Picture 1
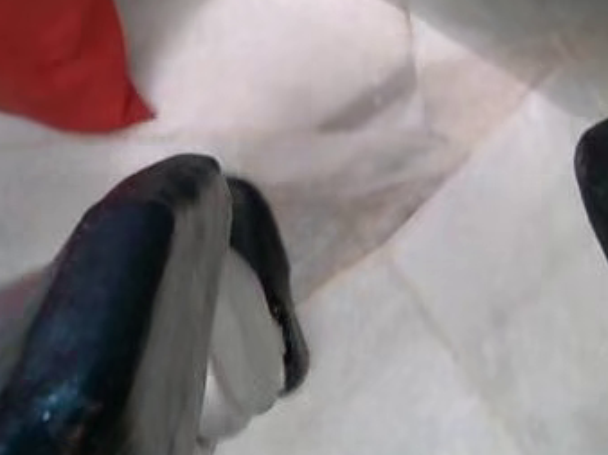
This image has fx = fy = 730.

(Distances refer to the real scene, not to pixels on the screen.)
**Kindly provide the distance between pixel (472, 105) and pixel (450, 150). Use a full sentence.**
Measured point to point, pixel (472, 105) and pixel (450, 150) are 43 mm apart.

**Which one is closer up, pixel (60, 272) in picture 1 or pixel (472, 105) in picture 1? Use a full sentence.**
Measured from the camera, the closer of pixel (60, 272) in picture 1 and pixel (472, 105) in picture 1 is pixel (60, 272) in picture 1.

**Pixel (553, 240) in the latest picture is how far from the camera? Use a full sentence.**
From where the picture was taken, pixel (553, 240) in the latest picture is about 632 mm away.

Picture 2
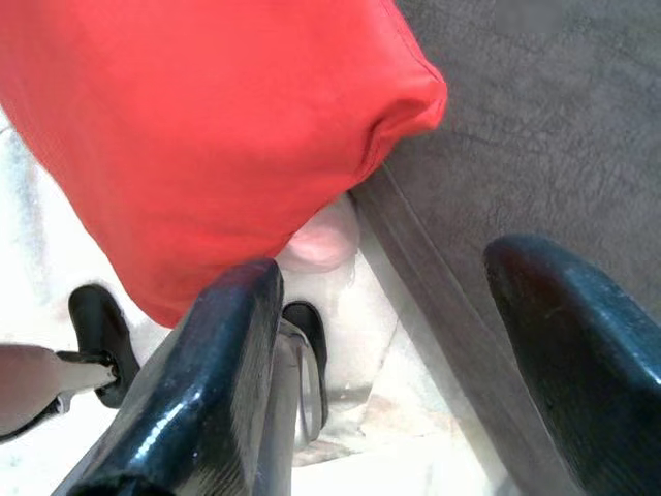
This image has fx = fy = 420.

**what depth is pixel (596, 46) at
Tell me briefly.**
The camera is separated from pixel (596, 46) by 177 mm.

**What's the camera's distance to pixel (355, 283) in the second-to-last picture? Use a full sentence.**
The picture puts pixel (355, 283) in the second-to-last picture at a depth of 637 mm.

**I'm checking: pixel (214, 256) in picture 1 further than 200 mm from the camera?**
no

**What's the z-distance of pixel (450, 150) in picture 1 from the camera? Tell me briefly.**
The depth of pixel (450, 150) in picture 1 is 618 mm.

